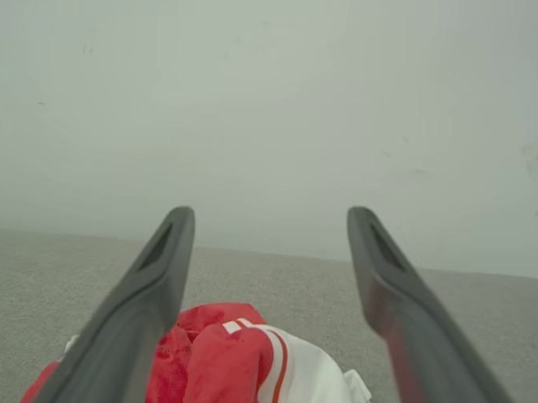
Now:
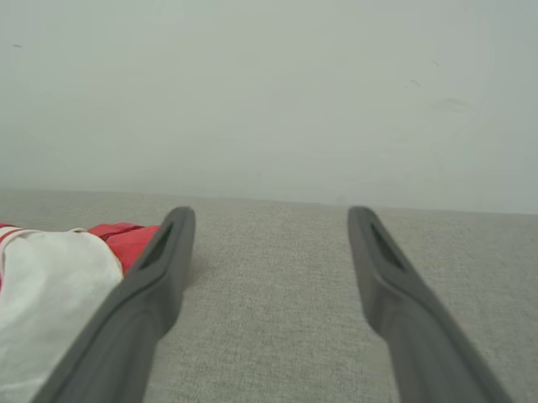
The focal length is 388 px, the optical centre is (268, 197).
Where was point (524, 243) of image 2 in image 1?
[474, 297]
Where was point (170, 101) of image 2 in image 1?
[176, 160]
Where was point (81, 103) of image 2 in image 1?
[96, 157]
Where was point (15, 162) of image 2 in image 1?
[27, 205]
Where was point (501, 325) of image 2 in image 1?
hidden
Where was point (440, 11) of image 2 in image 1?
[409, 98]
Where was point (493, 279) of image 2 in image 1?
hidden
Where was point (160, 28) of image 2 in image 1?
[173, 98]
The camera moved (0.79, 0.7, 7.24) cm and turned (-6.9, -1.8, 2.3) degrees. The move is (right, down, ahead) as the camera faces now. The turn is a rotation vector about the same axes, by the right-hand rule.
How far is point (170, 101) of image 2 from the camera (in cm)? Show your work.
In image 1: (176, 160)
Lens distortion: small
Corrected for the turn = (176, 160) rotated by (6.9, 1.8, -2.3) degrees = (185, 116)
Shift in x = 185 − 170 = 15 px
Pixels from centre = 185 − 268 = -83 px
Depth = (focal length × move right − pixels from centre × move ahead) / shift = (388 × 0.79 − (-83) × 7.24) / 15 = (306.52 − (-600.92)) / 15 = 907.44 / 15 = 60.5 cm
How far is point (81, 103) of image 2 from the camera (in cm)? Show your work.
In image 1: (96, 157)
Lens distortion: small
Corrected for the turn = (96, 157) rotated by (6.9, 1.8, -2.3) degrees = (105, 117)
Shift in x = 105 − 81 = 24 px
Pixels from centre = 105 − 268 = -163 px
Depth = (focal length × move right − pixels from centre × move ahead) / shift = (388 × 0.79 − (-163) × 7.24) / 24 = (306.52 − (-1180.12)) / 24 = 1486.64 / 24 = 61.9 cm
